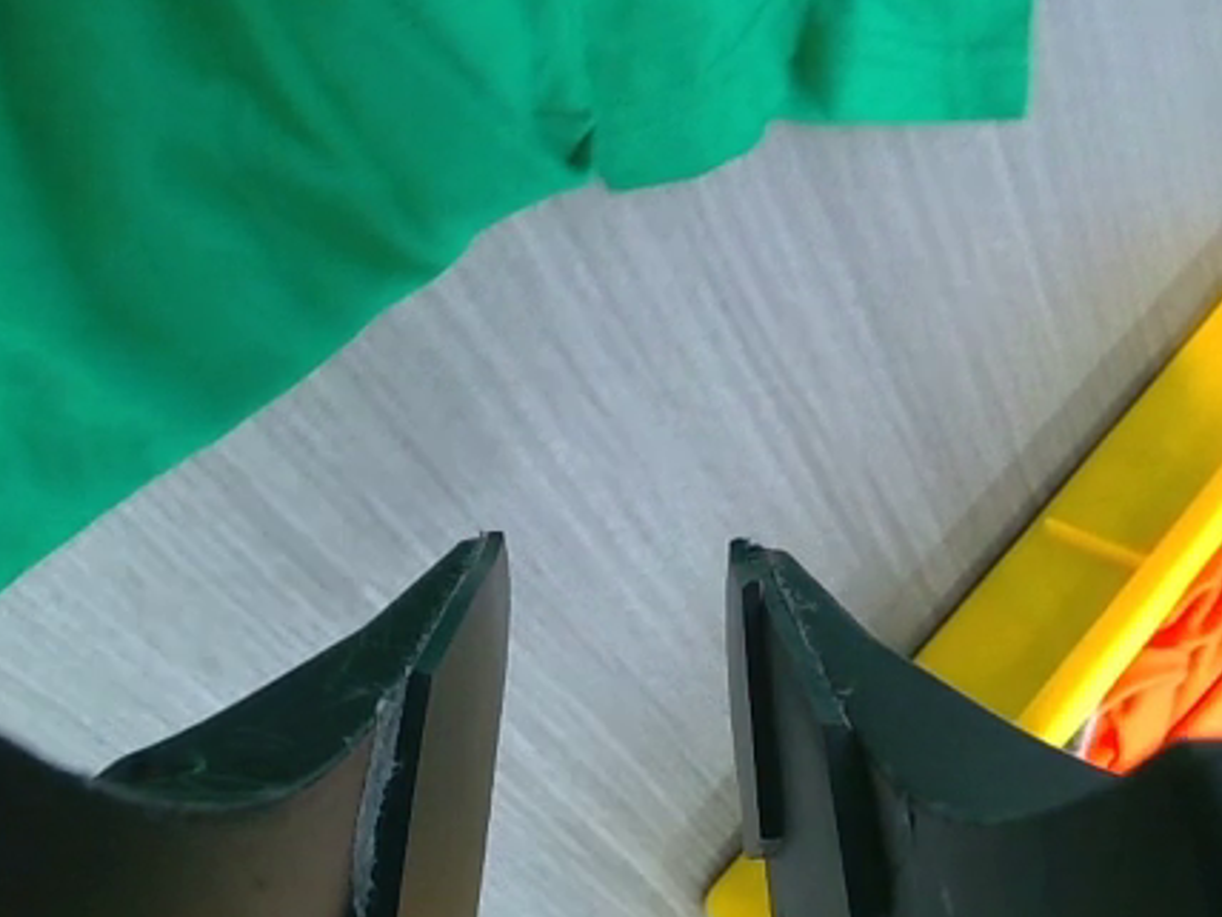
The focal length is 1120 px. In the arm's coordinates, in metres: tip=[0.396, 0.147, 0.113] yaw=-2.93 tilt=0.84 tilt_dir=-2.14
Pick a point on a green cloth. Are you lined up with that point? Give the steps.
Green cloth: pixel (141, 67)
Where the gripper would land, going straight down: (323, 403)
Gap right in the image ≈ -0.037 m
Gap up in the image ≈ 0.064 m
Image right, in the arm's axes = (cos(yaw), sin(yaw)) = (cos(-2.93), sin(-2.93)) = (-0.978, -0.210)
Image up, in the arm's axes = (-sin(yaw), cos(yaw)) = (0.210, -0.978)
Move = gap right × image right + gap up × image up = -0.037 × (-0.978, -0.210) + 0.064 × (0.210, -0.978) = (0.050, -0.055) m
New position = tip + move = (0.396, 0.147) + (0.050, -0.055) = (0.446, 0.092) m
Distance to move = √(0.050² + (-0.055)²) = 0.074 m
Lined up (within 0.02 m)? 0.074 ≥ 0.02, so no
